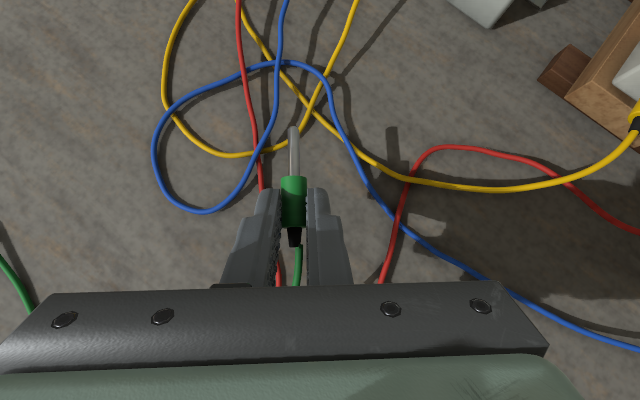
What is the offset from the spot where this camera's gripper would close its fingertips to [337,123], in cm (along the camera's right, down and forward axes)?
(2.6, -5.9, 6.4)

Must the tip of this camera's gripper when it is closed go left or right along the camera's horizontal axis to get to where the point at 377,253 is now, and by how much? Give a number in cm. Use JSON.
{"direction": "right", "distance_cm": 5.5}

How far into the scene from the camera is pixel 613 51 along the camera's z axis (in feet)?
0.704

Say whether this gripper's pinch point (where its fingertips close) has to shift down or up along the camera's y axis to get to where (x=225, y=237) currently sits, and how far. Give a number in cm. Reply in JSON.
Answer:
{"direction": "down", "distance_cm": 2.4}

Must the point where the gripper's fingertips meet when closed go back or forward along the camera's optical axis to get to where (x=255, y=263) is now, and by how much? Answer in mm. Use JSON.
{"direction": "back", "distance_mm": 60}

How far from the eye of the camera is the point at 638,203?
0.779 feet

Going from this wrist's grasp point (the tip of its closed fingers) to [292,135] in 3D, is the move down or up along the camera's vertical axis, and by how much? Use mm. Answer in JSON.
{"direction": "up", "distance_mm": 37}

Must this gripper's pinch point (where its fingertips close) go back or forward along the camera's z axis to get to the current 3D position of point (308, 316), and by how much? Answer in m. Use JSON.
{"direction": "back", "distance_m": 0.095}

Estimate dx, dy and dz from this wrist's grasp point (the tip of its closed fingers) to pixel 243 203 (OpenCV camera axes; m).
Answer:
(-0.042, 0.000, 0.062)

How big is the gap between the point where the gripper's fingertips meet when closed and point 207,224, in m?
0.090

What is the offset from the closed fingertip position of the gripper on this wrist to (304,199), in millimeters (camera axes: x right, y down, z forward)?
(6, -3, -4)

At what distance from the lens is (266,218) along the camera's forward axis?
0.425 feet

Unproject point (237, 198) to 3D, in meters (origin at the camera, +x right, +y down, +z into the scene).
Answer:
(-0.060, -0.001, 0.226)

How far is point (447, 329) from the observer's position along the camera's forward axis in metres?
0.065

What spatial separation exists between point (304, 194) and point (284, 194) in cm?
1.0

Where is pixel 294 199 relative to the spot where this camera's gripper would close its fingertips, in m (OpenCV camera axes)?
(0.001, -0.003, -0.007)

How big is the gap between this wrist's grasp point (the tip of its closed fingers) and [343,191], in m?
0.074

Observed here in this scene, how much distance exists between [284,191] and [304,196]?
0.011 m

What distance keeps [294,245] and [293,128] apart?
0.206 feet

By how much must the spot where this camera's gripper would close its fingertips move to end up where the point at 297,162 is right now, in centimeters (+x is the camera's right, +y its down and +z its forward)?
(0.2, -2.3, 0.1)
